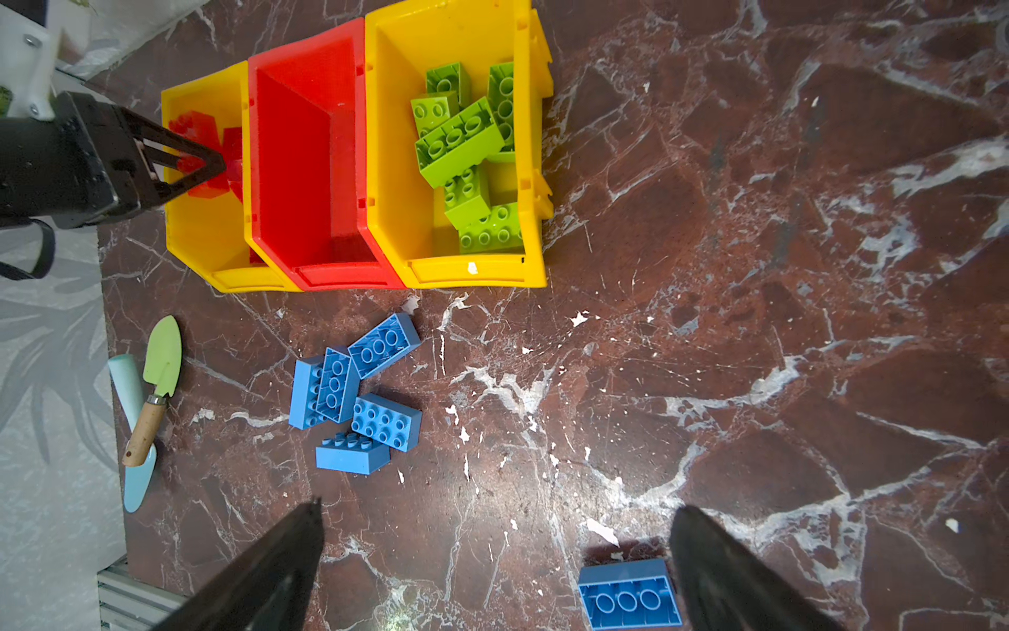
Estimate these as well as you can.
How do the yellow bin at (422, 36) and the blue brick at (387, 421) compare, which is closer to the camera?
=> That's the yellow bin.
